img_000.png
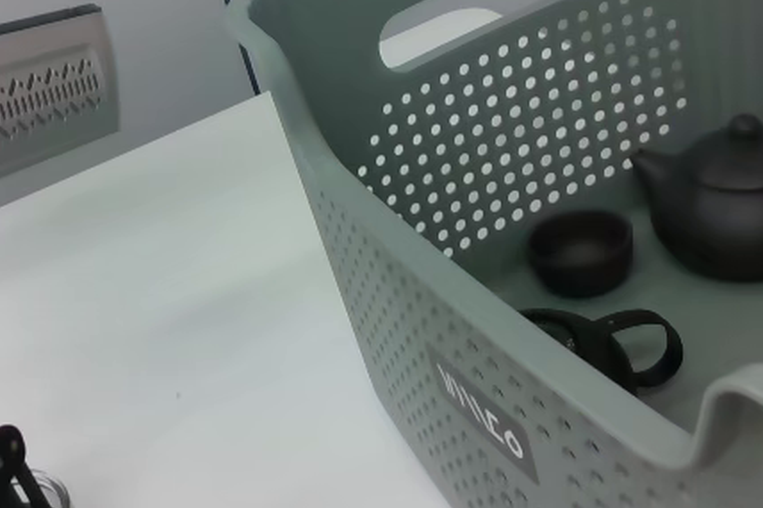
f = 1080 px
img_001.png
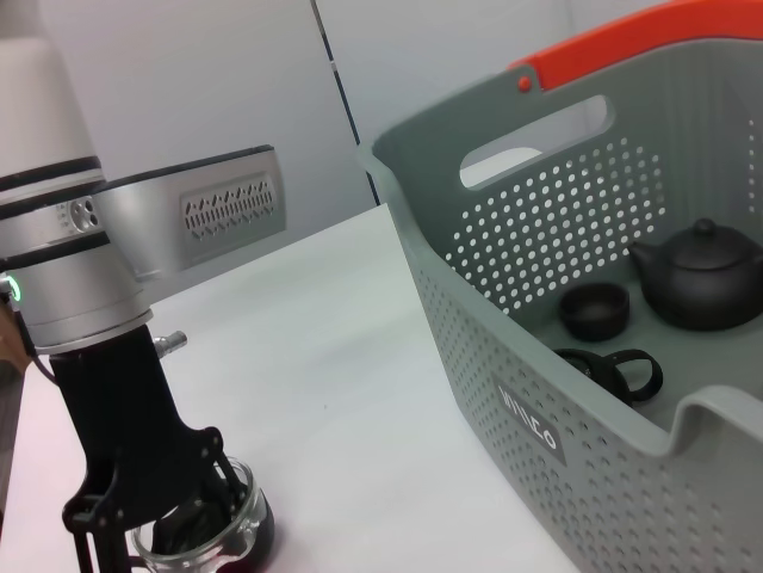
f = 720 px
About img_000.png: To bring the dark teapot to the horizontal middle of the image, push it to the left.
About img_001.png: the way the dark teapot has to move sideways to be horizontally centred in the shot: left.
